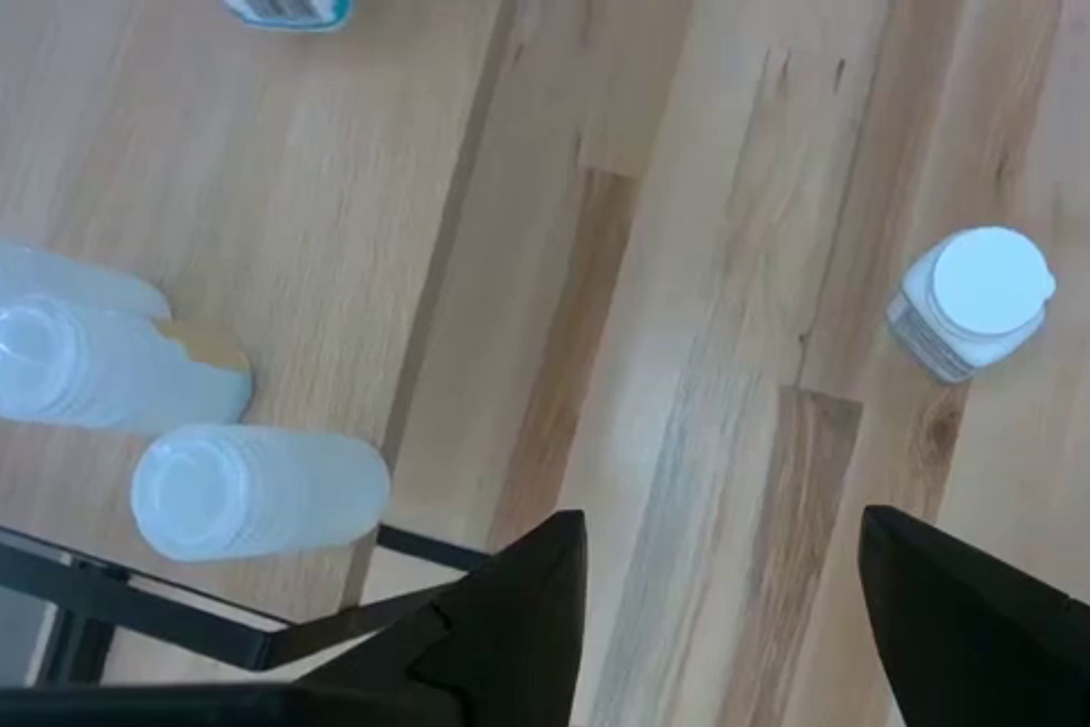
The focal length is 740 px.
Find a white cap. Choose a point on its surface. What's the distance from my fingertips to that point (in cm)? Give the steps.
Where the fingertips would meet: at (722, 543), depth ≈ 11.0 cm
White cap: at (993, 284), depth ≈ 26.1 cm
Ahead = object depth - fingertip depth = 26.1 - 11.0 = 15.1 cm
Right of the fingertips ≈ 11.1 cm
Down from the fingertips ≈ -6.6 cm
Straight-line distance = √(ahead² + right² + down²) = √(15.1² + 11.1² + (-6.6)²) = 19.9 cm
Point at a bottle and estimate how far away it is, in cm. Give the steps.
Pixel: (248, 490)
Edge pixels: (132, 493), (388, 493)
Size in the image = 388 - 132 = 256 px
Real size ≈ 6.7 cm
Distance = focal length · real size / size in the image = 740 · 6.7 / 256 = 19.4 cm
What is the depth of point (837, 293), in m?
0.353
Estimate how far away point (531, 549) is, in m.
0.090
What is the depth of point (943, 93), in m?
0.352
